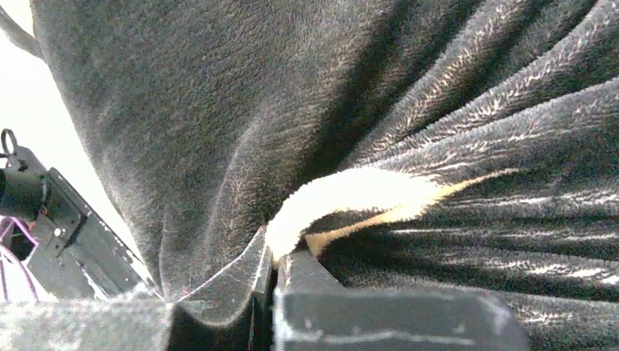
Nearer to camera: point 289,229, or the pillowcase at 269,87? Closer: point 289,229
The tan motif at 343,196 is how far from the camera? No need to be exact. About 11 centimetres.
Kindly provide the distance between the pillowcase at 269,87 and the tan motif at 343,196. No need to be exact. My estimate is 7 centimetres.
